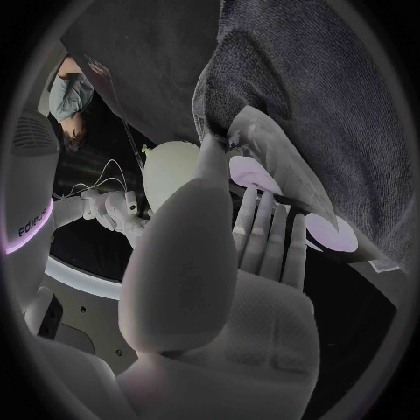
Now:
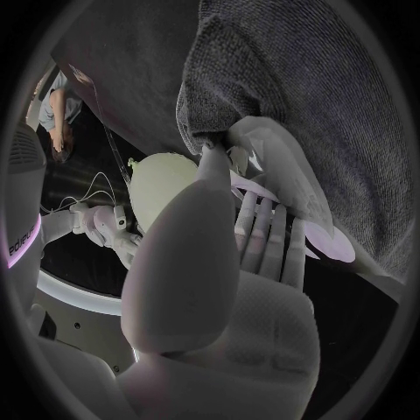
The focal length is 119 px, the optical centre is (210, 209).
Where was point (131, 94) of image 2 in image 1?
[148, 84]
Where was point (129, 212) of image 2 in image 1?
[139, 199]
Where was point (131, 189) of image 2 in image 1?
[144, 174]
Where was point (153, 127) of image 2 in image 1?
[167, 116]
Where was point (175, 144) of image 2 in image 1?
[187, 133]
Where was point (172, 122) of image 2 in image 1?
[187, 111]
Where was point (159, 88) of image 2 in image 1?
[177, 80]
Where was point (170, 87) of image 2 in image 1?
[187, 79]
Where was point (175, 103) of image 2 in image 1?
[192, 94]
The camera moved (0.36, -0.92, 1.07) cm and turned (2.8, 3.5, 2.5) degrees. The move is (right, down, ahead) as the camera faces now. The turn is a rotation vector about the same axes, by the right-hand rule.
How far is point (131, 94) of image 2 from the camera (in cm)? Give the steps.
Same point in image 1: (148, 84)
Lens distortion: too large to triangulate
Depth ≈ 10.8 cm
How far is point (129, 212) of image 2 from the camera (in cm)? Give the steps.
Same point in image 1: (139, 199)
Lens distortion: too large to triangulate
Depth ≈ 107.4 cm
